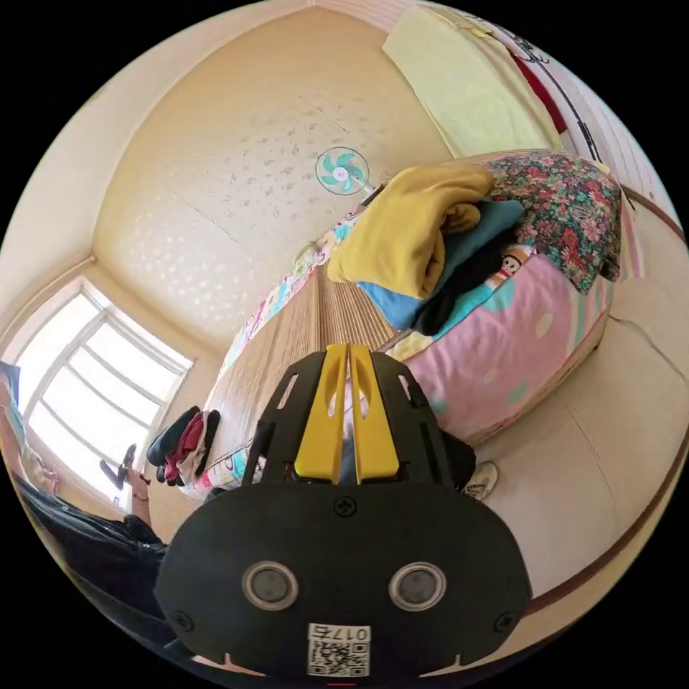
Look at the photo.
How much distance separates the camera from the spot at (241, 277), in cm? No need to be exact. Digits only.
159
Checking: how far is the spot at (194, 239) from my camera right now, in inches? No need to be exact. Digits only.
51
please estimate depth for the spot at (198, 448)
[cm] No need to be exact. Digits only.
67
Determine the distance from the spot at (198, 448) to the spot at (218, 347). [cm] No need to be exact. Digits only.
171
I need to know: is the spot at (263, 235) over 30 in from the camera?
yes
